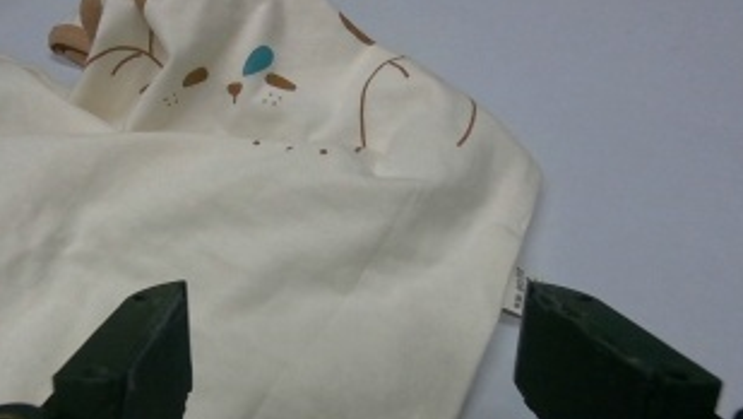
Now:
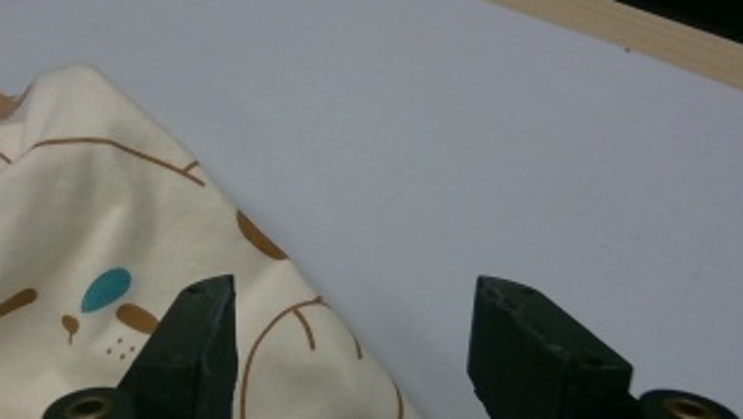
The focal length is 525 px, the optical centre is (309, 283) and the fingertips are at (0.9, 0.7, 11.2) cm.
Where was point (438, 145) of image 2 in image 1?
out of view
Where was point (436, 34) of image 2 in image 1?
out of view
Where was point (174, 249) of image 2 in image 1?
[299, 37]
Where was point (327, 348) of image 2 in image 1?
[417, 76]
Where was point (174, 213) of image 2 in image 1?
[297, 12]
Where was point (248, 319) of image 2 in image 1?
[354, 77]
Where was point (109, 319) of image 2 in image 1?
[261, 81]
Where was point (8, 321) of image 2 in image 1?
[190, 92]
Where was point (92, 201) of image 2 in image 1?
[245, 1]
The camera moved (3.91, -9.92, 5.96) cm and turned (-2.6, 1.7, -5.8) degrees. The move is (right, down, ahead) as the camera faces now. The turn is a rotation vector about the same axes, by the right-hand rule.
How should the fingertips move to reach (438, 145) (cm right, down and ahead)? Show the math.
Same point in image 1: out of view, so can't triangulate
Estimated depth ≈ 22.2 cm
Right of the camera = (x − centre x) × depth / focal length = (438 − 309) × 22.2 / 525 = 5.5 cm
Down from the camera = (y − centre y) × depth / focal length = (145 − 283) × 22.2 / 525 = -5.8 cm
Offset = (right, down, depth) − fingertips = (5.5, -5.8, 22.2) − (0.9, 0.7, 11.2) = (4.6, -6.5, 11.0) cm
Between the fingers? no
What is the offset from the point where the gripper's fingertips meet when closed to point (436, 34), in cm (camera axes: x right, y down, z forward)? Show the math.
Same point in image 1: out of view, so can't triangulate
Estimated depth ≈ 26.6 cm
Right of the camera = (x − centre x) × depth / focal length = (436 − 309) × 26.6 / 525 = 6.4 cm
Down from the camera = (y − centre y) × depth / focal length = (34 − 283) × 26.6 / 525 = -12.6 cm
Offset = (right, down, depth) − fingertips = (6.4, -12.6, 26.6) − (0.9, 0.7, 11.2) = (5.5, -13.3, 15.4) cm
Between the fingers? no
